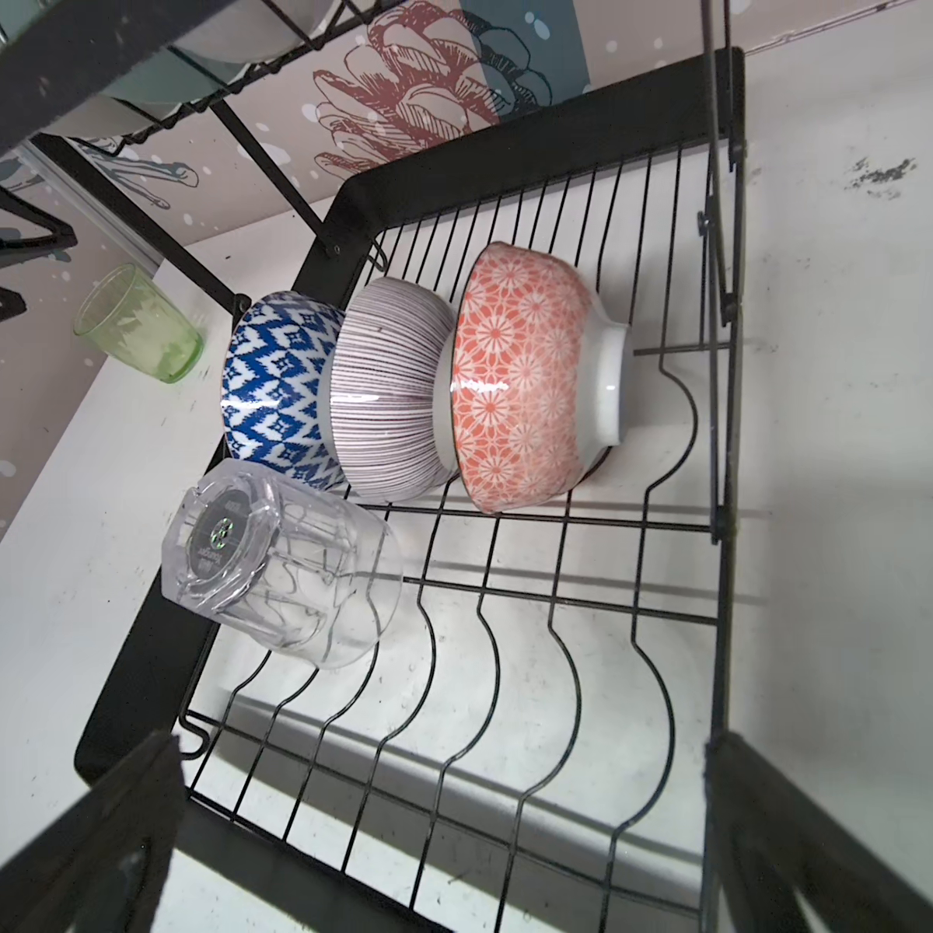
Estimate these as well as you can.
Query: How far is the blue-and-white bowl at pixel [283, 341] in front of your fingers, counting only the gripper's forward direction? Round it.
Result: 21 centimeters
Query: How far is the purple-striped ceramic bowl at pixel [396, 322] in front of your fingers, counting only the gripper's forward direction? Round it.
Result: 18 centimeters
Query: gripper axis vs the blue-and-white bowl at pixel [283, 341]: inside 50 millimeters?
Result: no
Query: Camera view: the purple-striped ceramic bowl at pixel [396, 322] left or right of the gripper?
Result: left
